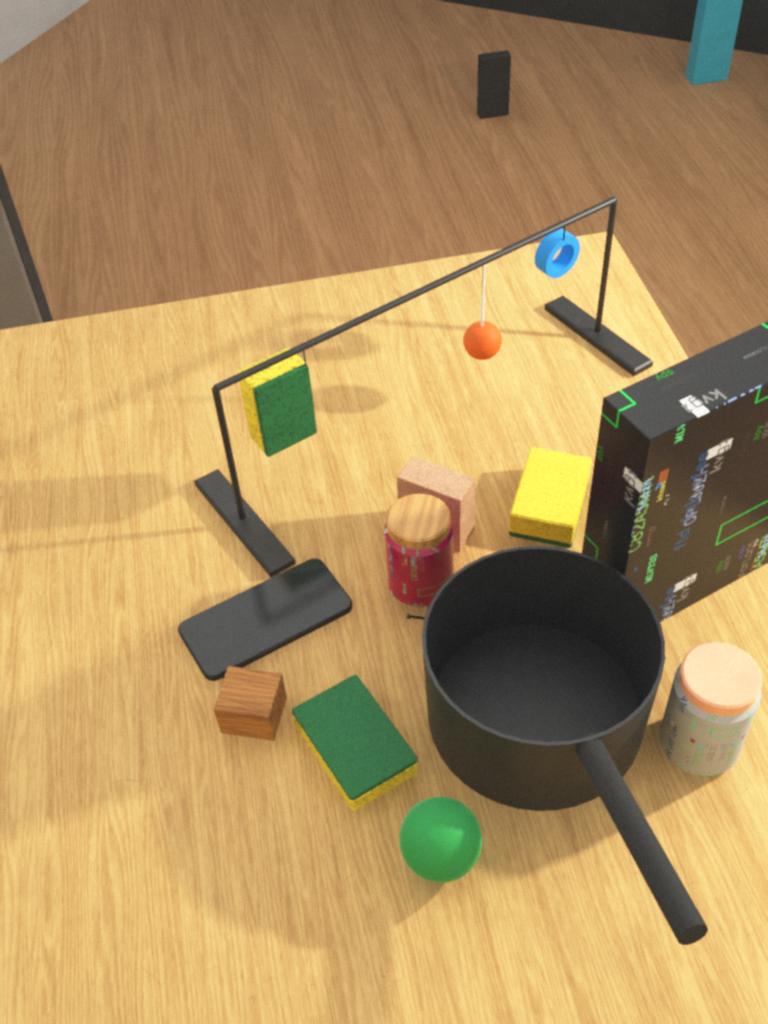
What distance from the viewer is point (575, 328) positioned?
4.426 feet

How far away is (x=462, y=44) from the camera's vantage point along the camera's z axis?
3847mm

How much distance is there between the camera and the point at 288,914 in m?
0.891

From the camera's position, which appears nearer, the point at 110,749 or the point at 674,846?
the point at 674,846

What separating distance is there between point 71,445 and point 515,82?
2.850m

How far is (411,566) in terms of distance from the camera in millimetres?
1037

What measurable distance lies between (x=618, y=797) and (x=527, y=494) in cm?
39.7

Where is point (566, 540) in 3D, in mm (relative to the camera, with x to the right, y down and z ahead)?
(185, 29, 1122)

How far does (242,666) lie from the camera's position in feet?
3.439

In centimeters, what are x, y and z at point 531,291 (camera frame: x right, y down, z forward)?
(18.8, -28.1, 141.5)

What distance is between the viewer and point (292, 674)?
3.424 feet

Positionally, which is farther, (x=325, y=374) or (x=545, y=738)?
(x=325, y=374)

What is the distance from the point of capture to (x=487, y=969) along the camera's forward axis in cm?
85.5

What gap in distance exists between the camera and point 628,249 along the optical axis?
301.3 cm

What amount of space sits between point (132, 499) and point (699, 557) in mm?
595

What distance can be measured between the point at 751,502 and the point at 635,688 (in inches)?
7.78

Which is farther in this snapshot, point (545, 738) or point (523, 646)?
point (523, 646)
